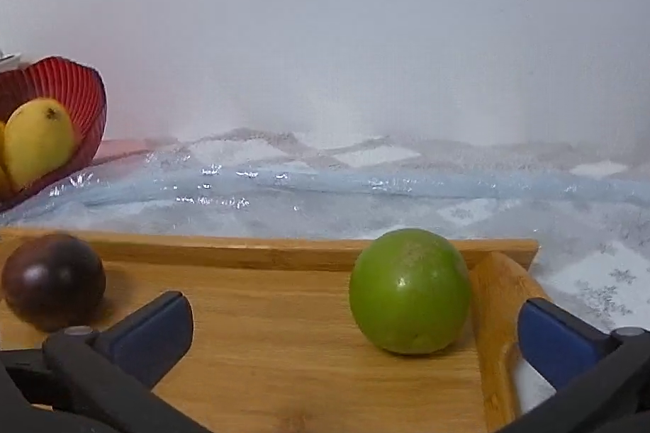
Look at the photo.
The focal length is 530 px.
1. Suppose this picture is shown in an ordinary, unmirrored preview. Does the green fruit at x=407, y=295 appear on the right or left side of the dark purple fruit at x=53, y=283?
Right.
2. If a scanner read the photo column by column starting from the right, which would it reach first: the green fruit at x=407, y=295 or the dark purple fruit at x=53, y=283?
The green fruit.
